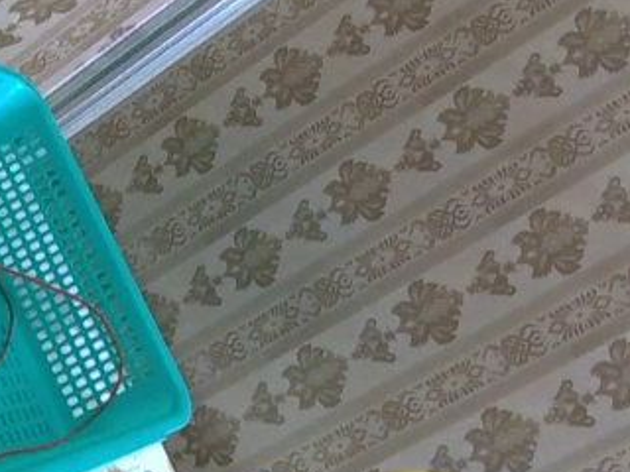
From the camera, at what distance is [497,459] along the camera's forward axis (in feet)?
2.39

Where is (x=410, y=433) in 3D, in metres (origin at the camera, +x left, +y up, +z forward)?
(-0.094, -0.195, 0.755)

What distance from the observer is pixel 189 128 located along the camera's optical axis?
83.8cm

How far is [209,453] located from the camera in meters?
0.82

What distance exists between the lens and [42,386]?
25.63 inches

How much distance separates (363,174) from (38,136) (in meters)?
0.31

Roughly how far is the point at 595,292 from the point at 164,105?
1.610ft

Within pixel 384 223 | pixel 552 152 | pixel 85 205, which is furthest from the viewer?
pixel 384 223

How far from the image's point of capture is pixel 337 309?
0.78m

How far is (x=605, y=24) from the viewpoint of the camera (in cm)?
71.2

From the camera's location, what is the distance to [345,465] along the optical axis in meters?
0.77

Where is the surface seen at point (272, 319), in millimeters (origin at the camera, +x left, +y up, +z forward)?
(44, -87, 802)

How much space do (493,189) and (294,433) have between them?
319 millimetres

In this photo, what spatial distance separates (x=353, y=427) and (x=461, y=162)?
28.6 centimetres

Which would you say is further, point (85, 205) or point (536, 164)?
point (536, 164)

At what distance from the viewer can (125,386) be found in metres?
0.65

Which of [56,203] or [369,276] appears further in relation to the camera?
[369,276]

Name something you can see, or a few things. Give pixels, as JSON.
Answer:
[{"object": "thin red wire", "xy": [10, 323]}]
